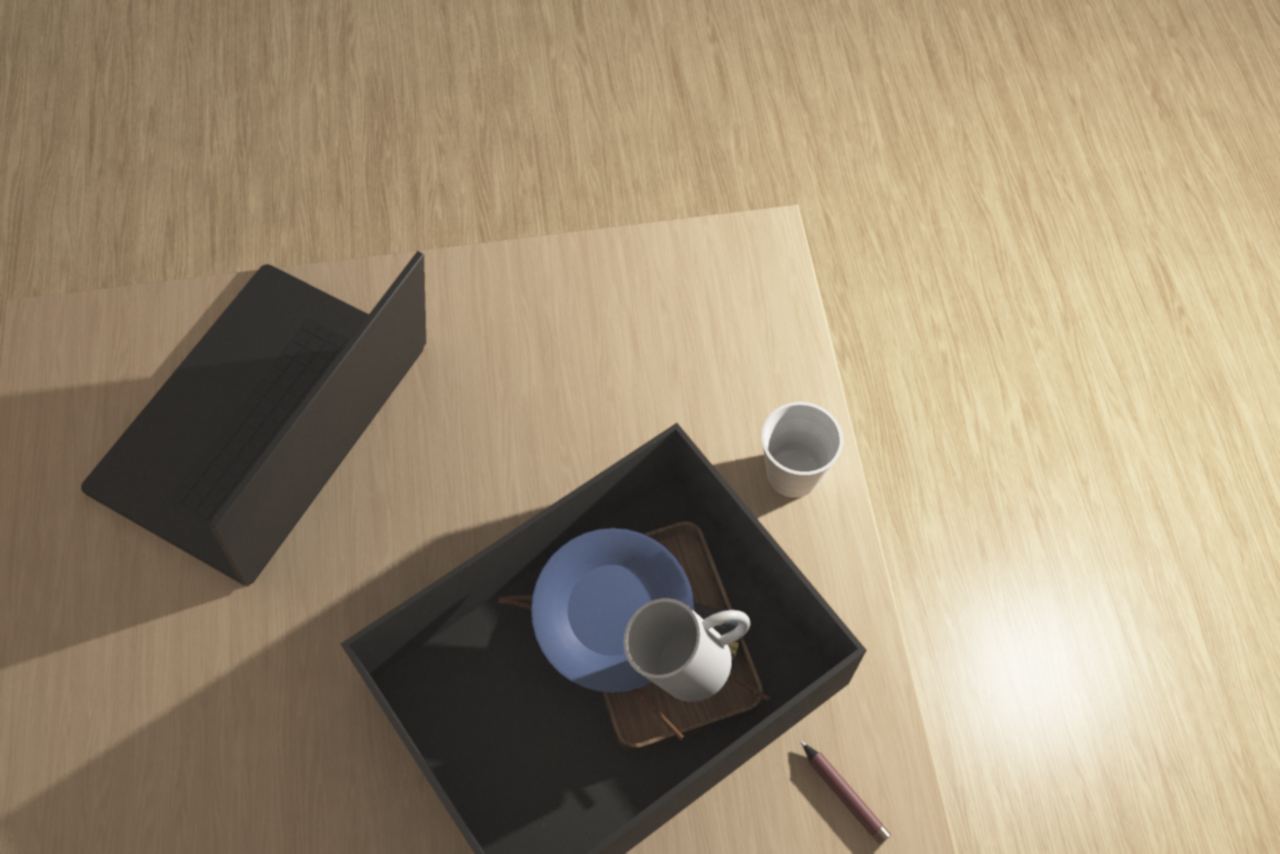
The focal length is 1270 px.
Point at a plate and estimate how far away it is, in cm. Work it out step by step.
Location: (601, 603)
Endpoints: (566, 676), (648, 538)
Size in the image = √((648 − 566)² + (676 − 538)²) = 161 px
Physical size ≈ 15.9 cm
Distance = focal length × physical size / size in the image = 1270 × 15.9 / 161 = 125.4 cm
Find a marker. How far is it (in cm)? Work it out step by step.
Location: (846, 794)
Endpoints: (801, 741), (885, 839)
Size in the image = √((885 − 801)² + (839 − 741)²) = 129 px
Physical size ≈ 12.1 cm
Distance = focal length × physical size / size in the image = 1270 × 12.1 / 129 = 119.1 cm
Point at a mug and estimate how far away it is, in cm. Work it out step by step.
Location: (673, 643)
Endpoints: (629, 622), (730, 664)
Size in the image = √((730 − 629)² + (664 − 622)²) = 109 px
Physical size ≈ 10.5 cm
Distance = focal length × physical size / size in the image = 1270 × 10.5 / 109 = 122.3 cm
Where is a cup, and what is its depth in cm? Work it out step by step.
Location: (800, 447)
Endpoints: (796, 402), (810, 492)
Size in the image = √((810 − 796)² + (492 − 402)²) = 91 px
Physical size ≈ 9.7 cm
Distance = focal length × physical size / size in the image = 1270 × 9.7 / 91 = 135.4 cm
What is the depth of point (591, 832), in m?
1.237
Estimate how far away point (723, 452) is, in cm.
142.4
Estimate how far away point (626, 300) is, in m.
1.516
